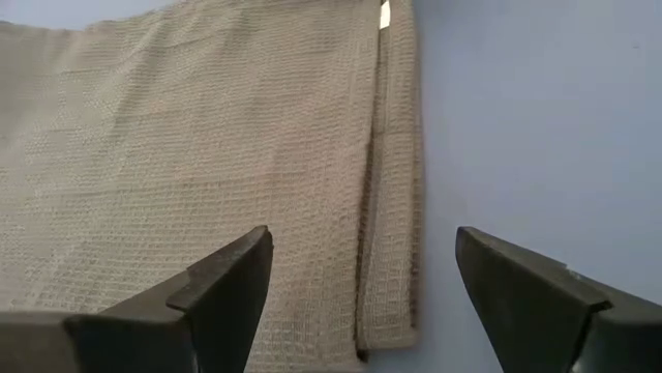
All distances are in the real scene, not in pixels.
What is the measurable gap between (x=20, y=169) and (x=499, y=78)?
31.3cm

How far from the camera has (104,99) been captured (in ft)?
0.806

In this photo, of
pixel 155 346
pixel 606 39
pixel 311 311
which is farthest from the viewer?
pixel 606 39

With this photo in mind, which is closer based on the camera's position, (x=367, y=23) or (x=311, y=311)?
(x=311, y=311)

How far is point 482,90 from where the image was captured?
0.169 metres

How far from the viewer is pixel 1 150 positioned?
0.250 meters

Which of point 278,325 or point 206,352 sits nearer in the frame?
point 206,352

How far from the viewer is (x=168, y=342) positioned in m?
0.053

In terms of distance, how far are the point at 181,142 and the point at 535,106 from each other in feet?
0.633

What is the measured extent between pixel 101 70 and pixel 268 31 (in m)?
0.150

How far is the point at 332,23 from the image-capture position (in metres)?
0.222

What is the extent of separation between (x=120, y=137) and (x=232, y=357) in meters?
0.198

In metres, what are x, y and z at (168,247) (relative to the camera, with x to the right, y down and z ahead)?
(-0.084, 0.029, 0.168)

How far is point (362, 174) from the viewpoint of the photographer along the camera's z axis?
0.157 meters

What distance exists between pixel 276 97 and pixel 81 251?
13.7cm

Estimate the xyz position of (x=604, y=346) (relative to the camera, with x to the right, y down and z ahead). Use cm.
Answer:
(4.6, 2.6, 5.6)

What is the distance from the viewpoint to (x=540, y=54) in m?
0.172

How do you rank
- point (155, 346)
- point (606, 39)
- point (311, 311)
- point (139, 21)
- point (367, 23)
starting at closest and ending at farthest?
point (155, 346) < point (311, 311) < point (606, 39) < point (367, 23) < point (139, 21)

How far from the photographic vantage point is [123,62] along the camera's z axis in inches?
10.53

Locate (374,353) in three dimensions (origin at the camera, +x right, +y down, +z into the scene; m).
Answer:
(0.015, 0.060, 0.122)

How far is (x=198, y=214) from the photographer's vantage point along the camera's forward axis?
0.567 feet

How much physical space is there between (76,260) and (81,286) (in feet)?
0.057

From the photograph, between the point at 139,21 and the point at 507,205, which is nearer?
the point at 507,205
